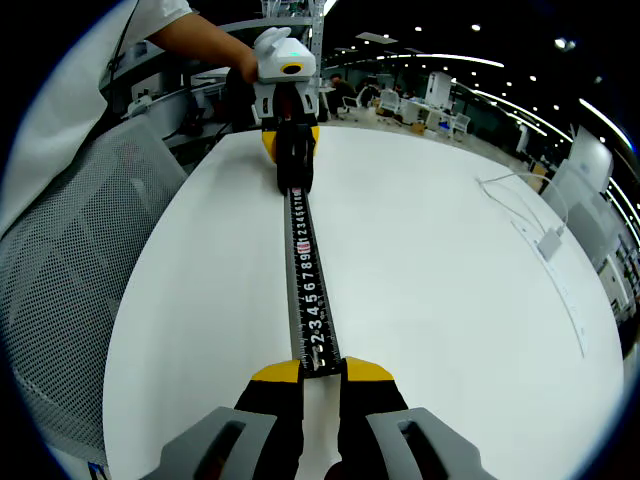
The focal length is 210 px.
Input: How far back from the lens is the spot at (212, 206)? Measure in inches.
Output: About 9.0in from the camera.
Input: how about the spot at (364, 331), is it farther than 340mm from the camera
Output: No.
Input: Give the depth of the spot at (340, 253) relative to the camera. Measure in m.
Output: It's 0.190m away.
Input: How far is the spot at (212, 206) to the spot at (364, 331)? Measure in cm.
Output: I'd say 21.7cm.
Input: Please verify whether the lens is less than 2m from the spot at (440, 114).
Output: No.
